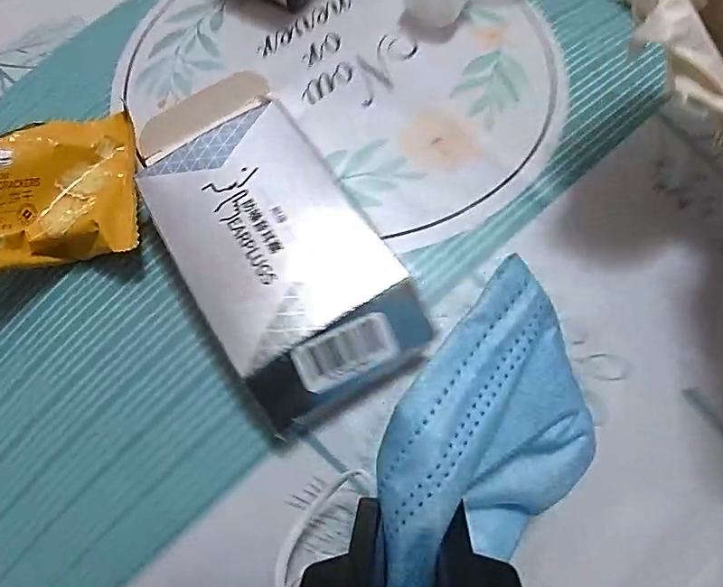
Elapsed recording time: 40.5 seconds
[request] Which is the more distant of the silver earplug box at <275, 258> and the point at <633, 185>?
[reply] point at <633, 185>
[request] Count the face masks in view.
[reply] There is one face mask.
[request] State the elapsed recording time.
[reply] 40.5 seconds
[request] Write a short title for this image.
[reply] Gripper Holding a Blue Face Mask
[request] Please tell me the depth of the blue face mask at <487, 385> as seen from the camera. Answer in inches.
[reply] 4.5
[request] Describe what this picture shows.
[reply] A black gripper holds a folded blue face mask over a teal and white patterned surface, near an open silver earplug box and a yellow cracker packet.
